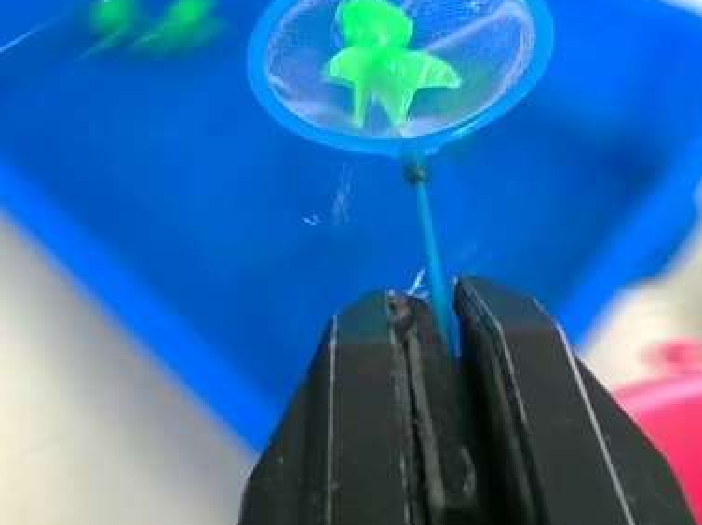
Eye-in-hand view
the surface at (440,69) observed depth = 17.5 centimetres.
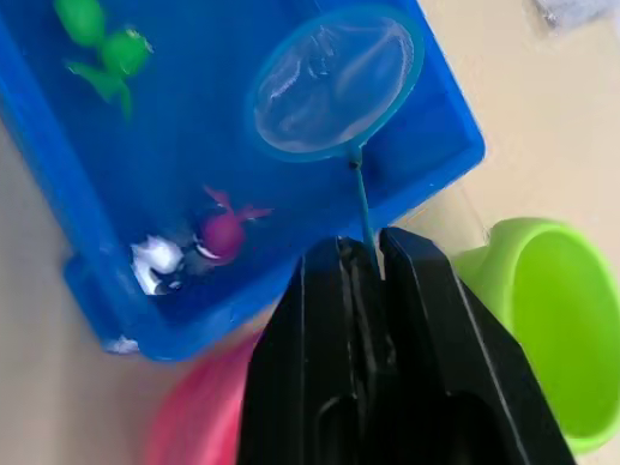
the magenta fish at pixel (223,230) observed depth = 22.3 centimetres.
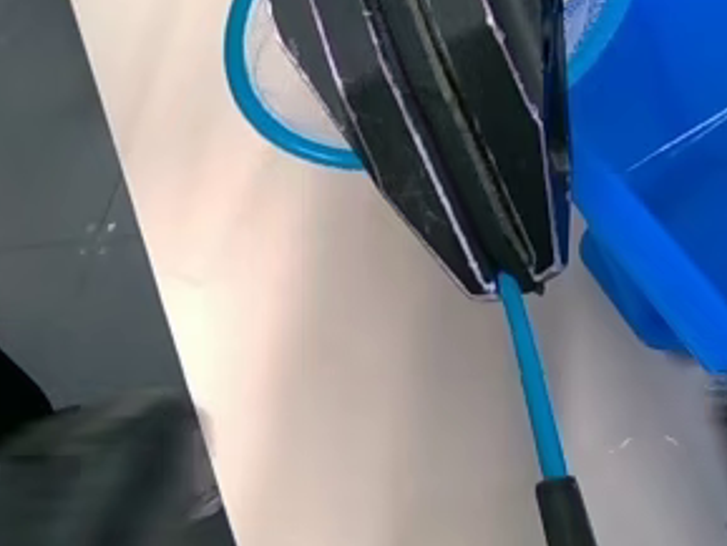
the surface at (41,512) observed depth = 7.0 centimetres.
